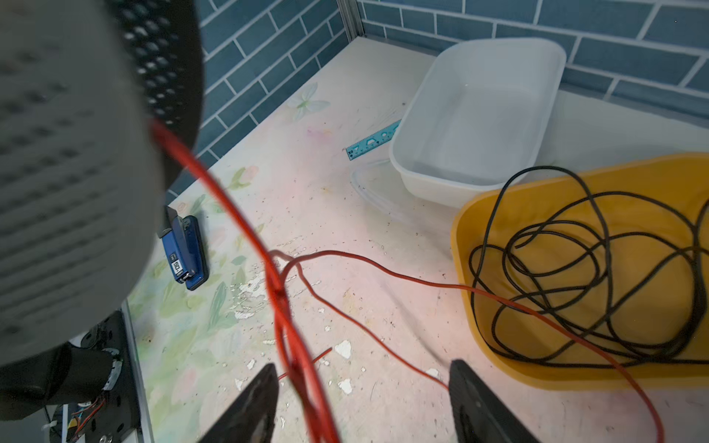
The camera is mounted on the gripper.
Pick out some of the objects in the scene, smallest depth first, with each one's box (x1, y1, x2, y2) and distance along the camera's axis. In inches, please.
black cable: [468, 166, 709, 368], 10.5 in
white plastic container: [390, 38, 566, 207], 15.1 in
blue stapler: [158, 206, 209, 290], 16.2 in
teal ruler: [346, 120, 401, 160], 17.0 in

